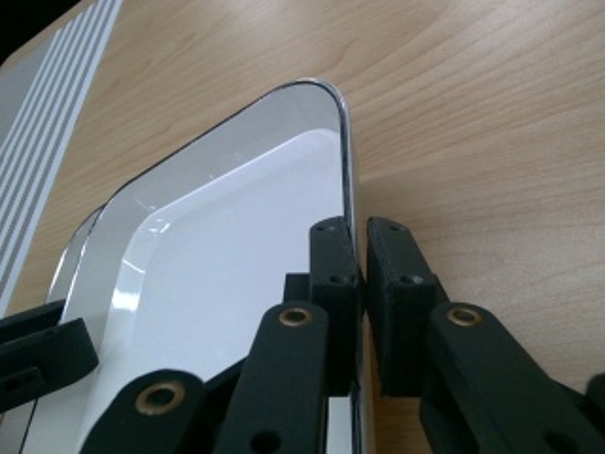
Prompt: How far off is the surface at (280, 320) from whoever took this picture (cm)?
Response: Around 6.9 cm.

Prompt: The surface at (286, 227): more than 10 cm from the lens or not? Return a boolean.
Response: True

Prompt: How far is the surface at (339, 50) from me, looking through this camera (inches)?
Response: 8.4 in, roughly.

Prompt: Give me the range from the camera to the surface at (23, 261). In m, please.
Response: I'd estimate 0.311 m.

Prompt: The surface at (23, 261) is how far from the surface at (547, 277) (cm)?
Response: The distance is about 33.8 cm.

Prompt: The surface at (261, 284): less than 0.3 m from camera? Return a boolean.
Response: True

